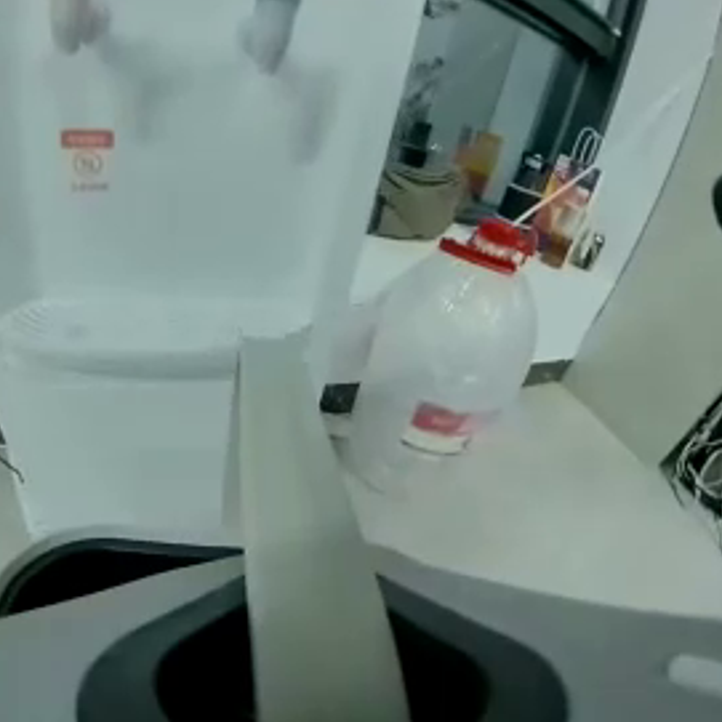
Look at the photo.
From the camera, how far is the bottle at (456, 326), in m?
~0.547 m
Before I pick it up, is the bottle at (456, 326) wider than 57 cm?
No
